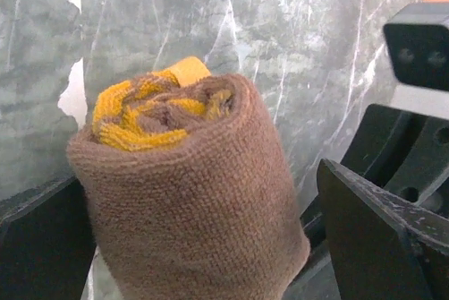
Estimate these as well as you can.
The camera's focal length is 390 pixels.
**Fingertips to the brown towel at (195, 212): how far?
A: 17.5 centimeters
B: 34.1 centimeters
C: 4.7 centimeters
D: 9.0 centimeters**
C

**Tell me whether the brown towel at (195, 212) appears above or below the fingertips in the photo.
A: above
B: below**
B

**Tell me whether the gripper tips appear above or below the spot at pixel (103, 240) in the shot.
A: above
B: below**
A

